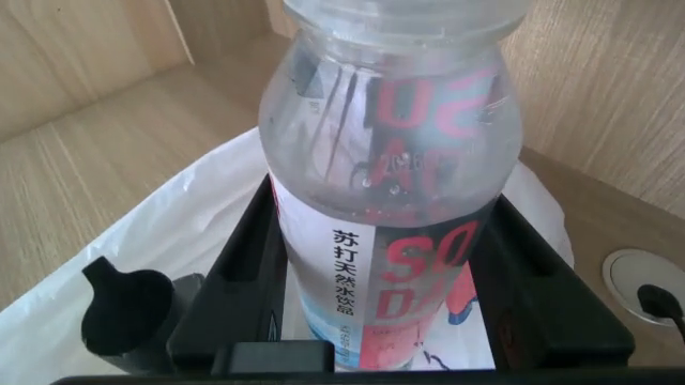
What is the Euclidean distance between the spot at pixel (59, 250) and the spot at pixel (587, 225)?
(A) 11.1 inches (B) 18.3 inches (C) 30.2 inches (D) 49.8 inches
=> (B)
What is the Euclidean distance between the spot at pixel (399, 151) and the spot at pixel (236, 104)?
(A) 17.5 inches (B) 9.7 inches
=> (A)
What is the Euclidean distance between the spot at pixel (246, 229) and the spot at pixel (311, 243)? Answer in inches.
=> 0.8 inches
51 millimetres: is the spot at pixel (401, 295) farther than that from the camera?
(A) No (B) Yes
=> (B)
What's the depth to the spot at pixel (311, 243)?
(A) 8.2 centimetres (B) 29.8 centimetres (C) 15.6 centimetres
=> (A)
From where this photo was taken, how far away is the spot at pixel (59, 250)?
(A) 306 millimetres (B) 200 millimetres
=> (A)
